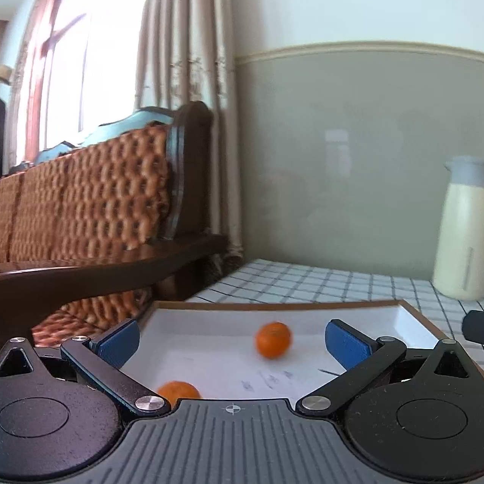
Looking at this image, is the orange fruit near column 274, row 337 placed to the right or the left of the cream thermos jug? Left.
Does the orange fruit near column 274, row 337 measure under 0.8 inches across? No.
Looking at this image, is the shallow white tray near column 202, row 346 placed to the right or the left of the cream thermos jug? Left.
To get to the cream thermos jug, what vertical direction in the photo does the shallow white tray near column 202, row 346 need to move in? Up.
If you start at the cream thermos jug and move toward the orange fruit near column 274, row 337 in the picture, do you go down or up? Down.
